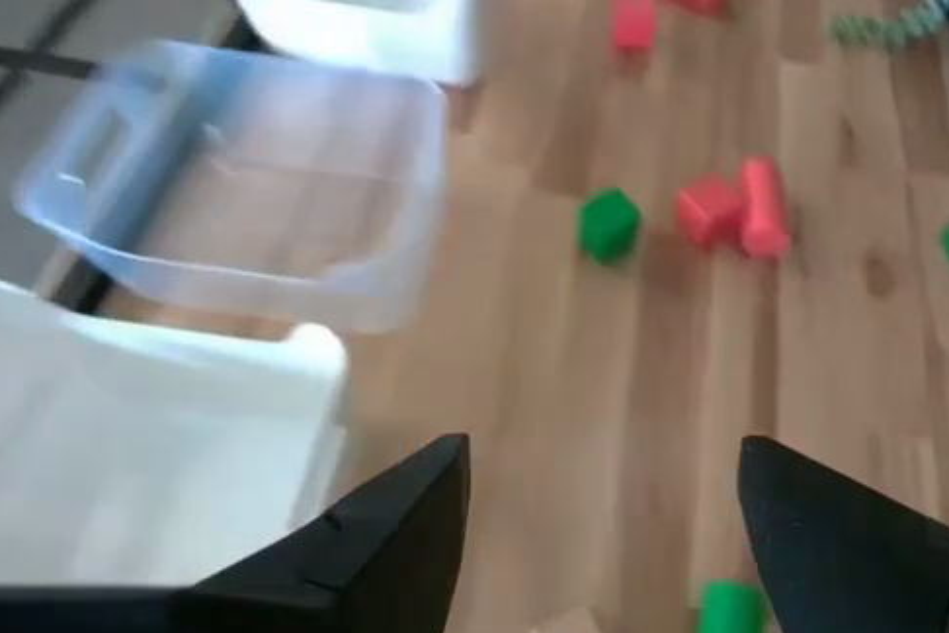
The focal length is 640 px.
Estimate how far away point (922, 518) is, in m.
0.076
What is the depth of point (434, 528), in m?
0.082
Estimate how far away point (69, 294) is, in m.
0.366
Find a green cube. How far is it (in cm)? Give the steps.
Pixel: (610, 221)
Edges: (610, 188), (610, 264)
Size in the image = 264 - 188 = 76 px
True size ≈ 4.8 cm
Depth = focal length × true size / size in the image = 640 × 4.8 / 76 = 40.4 cm
